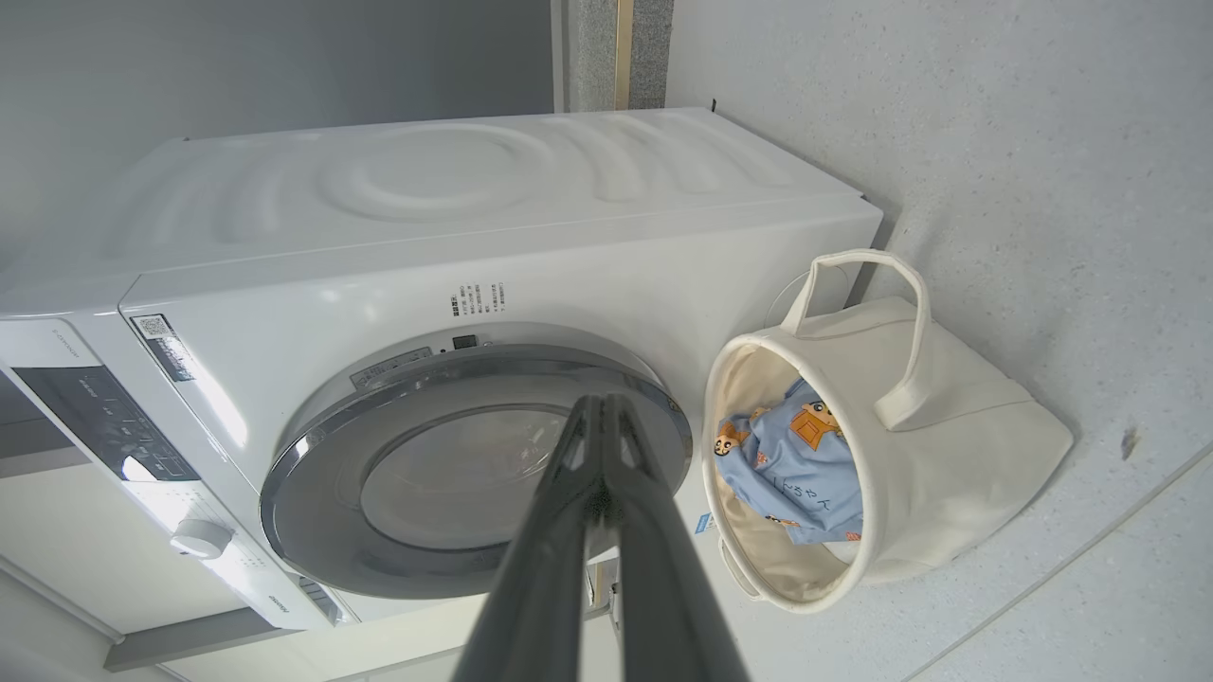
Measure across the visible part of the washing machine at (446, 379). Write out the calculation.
Actual size ~ 68.7 cm
Edge pixels: (428, 122), (463, 596)
Size in the image = sqrt((463 - 428)**2 + (596 - 122)**2) = 475 px
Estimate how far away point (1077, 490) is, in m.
0.405
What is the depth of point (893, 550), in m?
0.411
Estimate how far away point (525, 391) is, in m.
0.479
